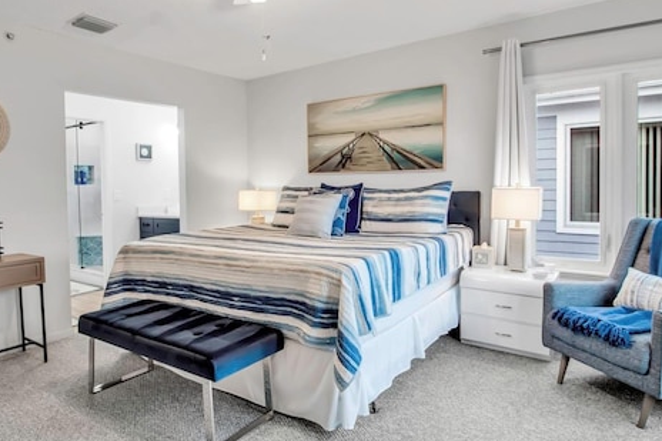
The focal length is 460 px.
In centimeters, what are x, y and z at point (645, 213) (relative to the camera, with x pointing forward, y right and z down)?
(336, 224, -5)

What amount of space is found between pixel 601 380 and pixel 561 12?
2.60 meters

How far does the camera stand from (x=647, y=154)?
131 inches

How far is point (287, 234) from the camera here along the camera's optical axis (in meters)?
3.60

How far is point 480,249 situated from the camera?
11.9ft

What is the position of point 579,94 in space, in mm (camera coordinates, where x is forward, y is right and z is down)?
(3555, 1897, -963)

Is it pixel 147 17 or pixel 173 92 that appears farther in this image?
pixel 173 92

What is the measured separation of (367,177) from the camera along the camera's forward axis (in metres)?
4.56

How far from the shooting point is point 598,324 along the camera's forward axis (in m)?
2.47

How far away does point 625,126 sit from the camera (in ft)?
11.0

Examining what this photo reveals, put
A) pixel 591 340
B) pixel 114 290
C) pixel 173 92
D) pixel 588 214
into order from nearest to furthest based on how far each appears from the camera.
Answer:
pixel 591 340 → pixel 114 290 → pixel 588 214 → pixel 173 92

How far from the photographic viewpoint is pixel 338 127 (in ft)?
15.3

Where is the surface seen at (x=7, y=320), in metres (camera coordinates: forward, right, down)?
(3.32, -2.42, 0.75)

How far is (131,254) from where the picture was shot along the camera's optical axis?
298 centimetres

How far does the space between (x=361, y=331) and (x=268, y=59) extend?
322cm

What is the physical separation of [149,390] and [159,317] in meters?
0.56

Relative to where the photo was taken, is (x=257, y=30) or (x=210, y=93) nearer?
(x=257, y=30)

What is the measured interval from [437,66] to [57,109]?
322cm

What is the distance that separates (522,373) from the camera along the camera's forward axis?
2.97m

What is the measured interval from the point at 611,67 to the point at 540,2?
27.2 inches

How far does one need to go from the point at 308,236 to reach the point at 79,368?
1818 millimetres

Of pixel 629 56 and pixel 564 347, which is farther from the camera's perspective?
pixel 629 56

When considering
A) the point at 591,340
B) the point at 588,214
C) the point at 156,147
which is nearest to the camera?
the point at 591,340
